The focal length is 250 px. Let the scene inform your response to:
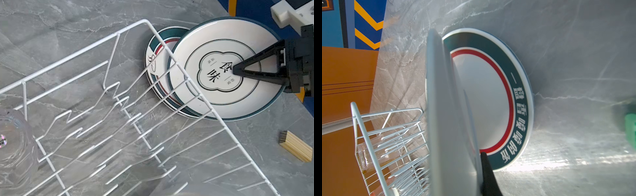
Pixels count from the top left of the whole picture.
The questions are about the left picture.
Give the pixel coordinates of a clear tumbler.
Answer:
[3,146]

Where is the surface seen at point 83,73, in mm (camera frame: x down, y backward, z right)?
(-39, -405, -126)

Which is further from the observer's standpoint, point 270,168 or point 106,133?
point 270,168

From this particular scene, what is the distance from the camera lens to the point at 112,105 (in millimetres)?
416

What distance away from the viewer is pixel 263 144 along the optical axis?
0.547 metres

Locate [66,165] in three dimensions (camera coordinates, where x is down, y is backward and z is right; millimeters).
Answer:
(93, -334, -131)

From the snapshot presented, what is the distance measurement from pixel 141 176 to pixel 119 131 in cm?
7.5

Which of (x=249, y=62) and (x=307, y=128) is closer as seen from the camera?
(x=249, y=62)

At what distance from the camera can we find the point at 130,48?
1.580ft

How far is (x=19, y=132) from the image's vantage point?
0.226 metres

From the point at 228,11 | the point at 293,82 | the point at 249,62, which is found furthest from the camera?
the point at 228,11

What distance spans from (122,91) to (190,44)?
0.150 meters

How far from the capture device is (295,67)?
0.408m

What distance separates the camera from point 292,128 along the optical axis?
602mm

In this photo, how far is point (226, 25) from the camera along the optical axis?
0.490 m

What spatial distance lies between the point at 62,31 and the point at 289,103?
0.500 m

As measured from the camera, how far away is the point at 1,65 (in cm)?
34.4

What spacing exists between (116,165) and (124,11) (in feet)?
0.970
